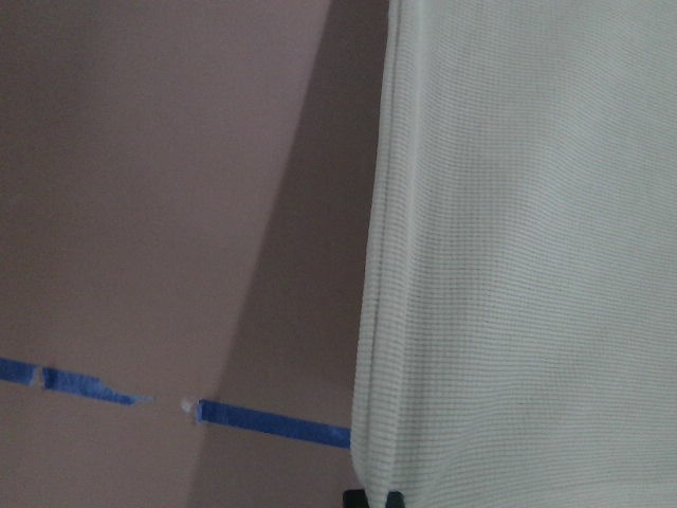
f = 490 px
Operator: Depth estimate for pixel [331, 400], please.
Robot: 9.4 inches
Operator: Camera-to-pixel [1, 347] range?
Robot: 8.6 inches
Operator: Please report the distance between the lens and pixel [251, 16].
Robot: 9.0 inches
